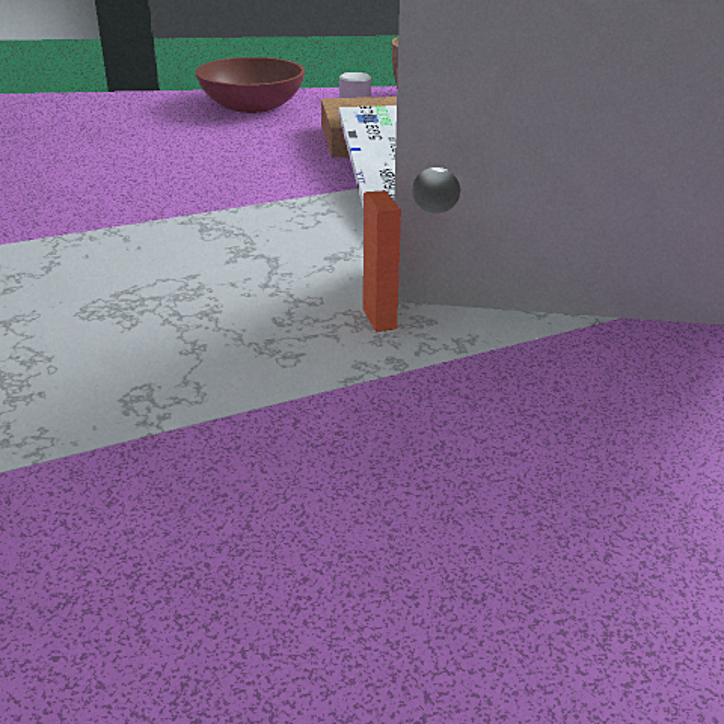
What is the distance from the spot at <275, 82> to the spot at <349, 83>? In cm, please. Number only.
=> 7
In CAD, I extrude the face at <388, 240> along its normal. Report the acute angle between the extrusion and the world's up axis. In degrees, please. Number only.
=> 90
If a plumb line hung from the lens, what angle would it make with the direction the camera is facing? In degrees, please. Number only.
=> 57
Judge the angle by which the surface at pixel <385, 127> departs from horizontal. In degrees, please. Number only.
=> 9
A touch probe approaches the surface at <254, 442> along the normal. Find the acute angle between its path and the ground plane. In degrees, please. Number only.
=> 90
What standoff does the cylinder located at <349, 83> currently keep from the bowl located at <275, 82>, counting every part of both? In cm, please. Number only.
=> 3
